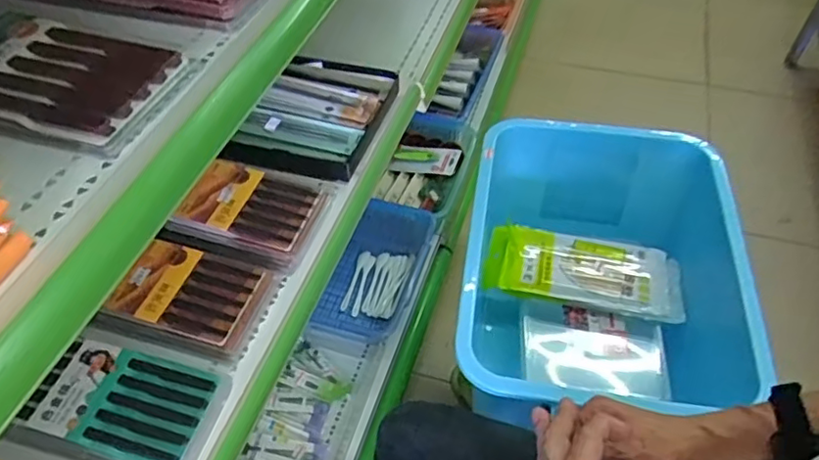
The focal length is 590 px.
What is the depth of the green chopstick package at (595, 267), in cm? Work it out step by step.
Opposite edges: (488, 252), (680, 290)
Actual span: about 32.1 cm
Span in the image = sqrt((680 - 488)^2 + (290 - 252)^2) = 196 px
Depth = focal length * actual span / span in the image = 590 * 32.1 / 196 = 96.6 cm
